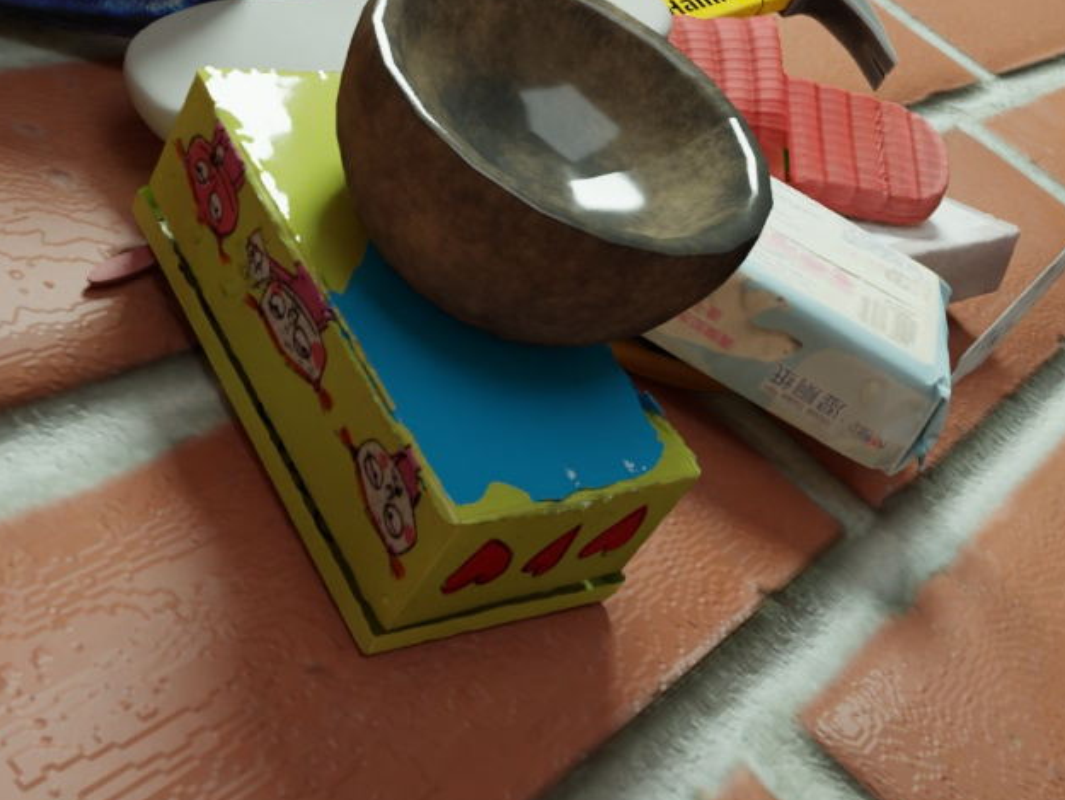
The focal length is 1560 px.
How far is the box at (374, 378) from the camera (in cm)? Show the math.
Edge pixels: (271, 71), (559, 611)
Actual size ≈ 23.0 cm
Apparent size = √((559 − 271)² + (611 − 71)²) = 612 px
Depth = focal length × actual size ÷ apparent size = 1560 × 23.0 ÷ 612 = 58.6 cm
